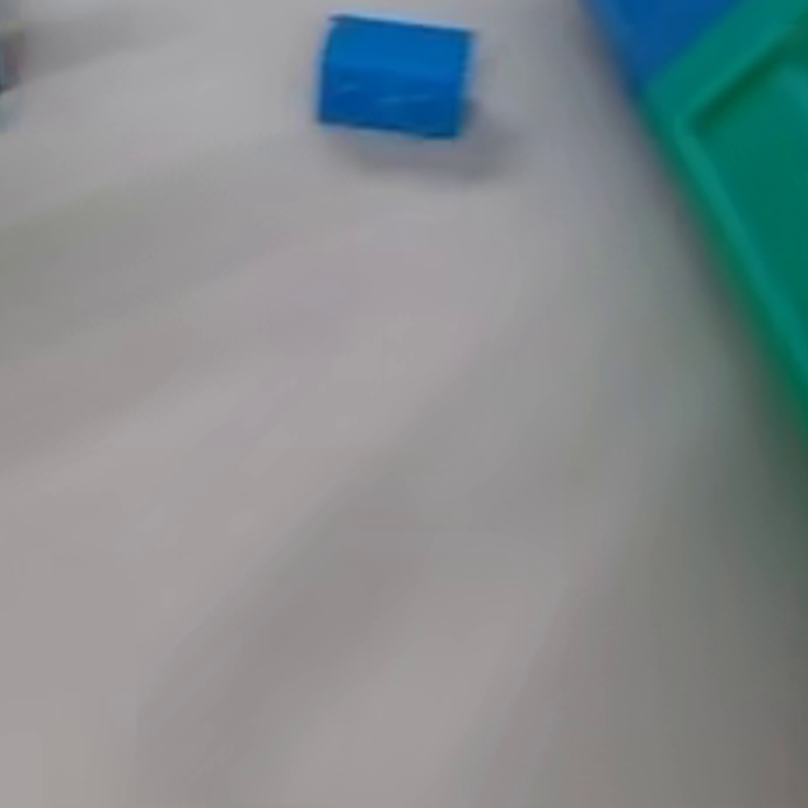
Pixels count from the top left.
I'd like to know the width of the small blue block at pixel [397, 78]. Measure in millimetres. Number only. 30
